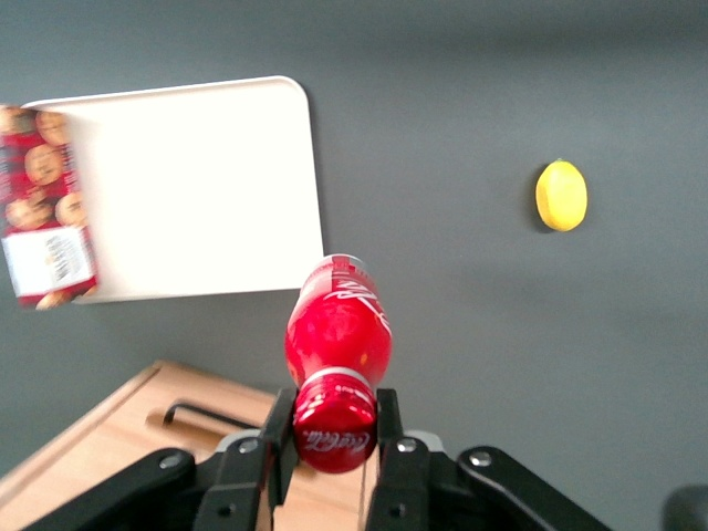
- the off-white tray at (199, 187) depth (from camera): 525 mm
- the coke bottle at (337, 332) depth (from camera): 165 mm
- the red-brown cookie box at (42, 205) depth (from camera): 466 mm
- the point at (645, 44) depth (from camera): 468 mm
